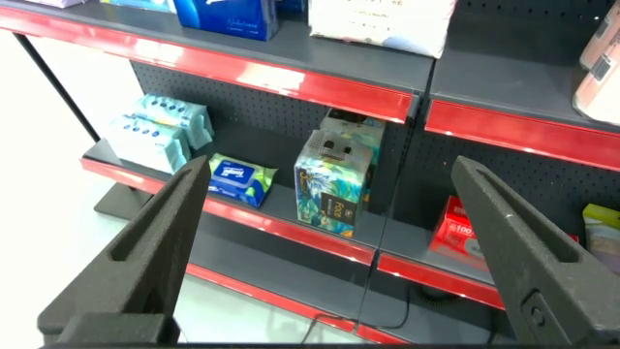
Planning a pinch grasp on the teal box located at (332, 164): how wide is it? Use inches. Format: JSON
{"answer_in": 5.3}
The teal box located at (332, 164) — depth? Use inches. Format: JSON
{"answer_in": 23.6}
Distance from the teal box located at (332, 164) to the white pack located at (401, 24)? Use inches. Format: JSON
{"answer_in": 10.3}
